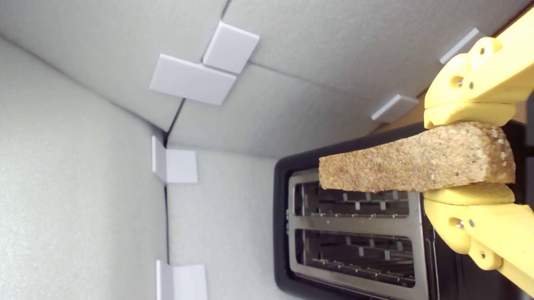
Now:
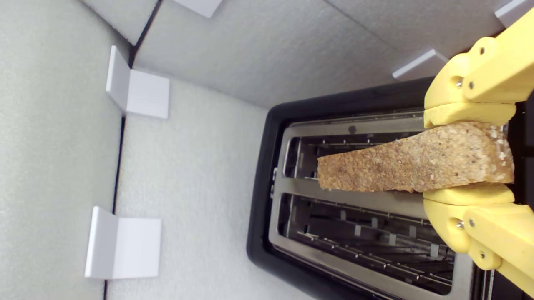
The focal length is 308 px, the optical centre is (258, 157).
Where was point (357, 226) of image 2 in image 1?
[360, 248]
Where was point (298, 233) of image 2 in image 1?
[313, 260]
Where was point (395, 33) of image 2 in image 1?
[363, 90]
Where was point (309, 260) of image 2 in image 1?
[323, 280]
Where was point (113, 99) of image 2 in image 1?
[158, 176]
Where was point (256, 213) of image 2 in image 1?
[278, 248]
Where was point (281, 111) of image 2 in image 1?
[285, 163]
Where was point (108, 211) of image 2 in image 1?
[165, 263]
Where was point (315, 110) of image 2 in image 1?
[309, 161]
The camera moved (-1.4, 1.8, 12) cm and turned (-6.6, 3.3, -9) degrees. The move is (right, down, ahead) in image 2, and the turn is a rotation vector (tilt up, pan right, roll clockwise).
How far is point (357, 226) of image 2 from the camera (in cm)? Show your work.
Same point in image 1: (360, 248)
Lens distortion: small
With the camera's turn undone = (360, 248) rotated by (6.6, -3.3, 9) degrees = (326, 222)
Shift in x = 326 - 357 = -31 px
Pixels from centre = 326 - 258 = 68 px
Depth = (focal length · move right - pixels from centre · move ahead) / shift = (308 · (-1.4) - 68 · 12) / (-31) = (-431.2 - 816) / (-31) = -1247.2 / (-31) = 40.2 cm
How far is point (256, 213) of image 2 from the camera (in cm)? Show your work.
Same point in image 1: (278, 248)
Lens distortion: small
With the camera's turn undone = (278, 248) rotated by (6.6, -3.3, 9) degrees = (249, 211)
Shift in x = 249 - 256 = -7 px, too small to triangulate
Depth ≈ 42.6 cm
